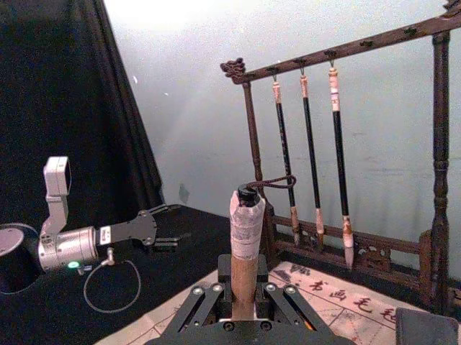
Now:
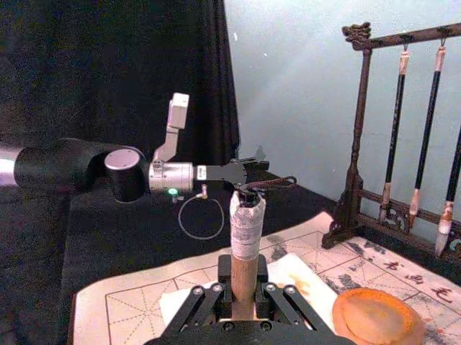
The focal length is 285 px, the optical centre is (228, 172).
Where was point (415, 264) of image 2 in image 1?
[337, 278]
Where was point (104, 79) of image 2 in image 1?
out of view
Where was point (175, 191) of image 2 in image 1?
[76, 264]
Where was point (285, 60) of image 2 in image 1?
[185, 97]
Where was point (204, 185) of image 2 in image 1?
[109, 249]
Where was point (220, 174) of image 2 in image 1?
[126, 232]
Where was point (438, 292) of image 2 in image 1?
[359, 304]
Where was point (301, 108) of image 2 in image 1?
[210, 141]
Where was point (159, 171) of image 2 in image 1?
[51, 246]
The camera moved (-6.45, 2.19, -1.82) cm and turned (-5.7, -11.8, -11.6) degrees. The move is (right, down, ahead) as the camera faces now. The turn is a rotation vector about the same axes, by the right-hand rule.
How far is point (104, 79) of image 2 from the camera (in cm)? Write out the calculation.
Match in image 1: out of view, so can't triangulate
Depth ≈ 90.4 cm
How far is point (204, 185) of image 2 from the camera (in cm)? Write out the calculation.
Match in image 1: (109, 249)
Lens distortion: small
Without the rotation = (109, 249) rotated by (5.7, 11.8, 11.6) degrees = (165, 198)
Shift in x = 165 - 204 = -39 px
Pixels from centre = 165 - 228 = -63 px
Depth = (focal length · move right - pixels from centre · move ahead) / shift = (285 · (-6.45) - (-63) · (-1.82)) / (-39) = (-1838.25 - 114.66) / (-39) = -1952.91 / (-39) = 50.1 cm
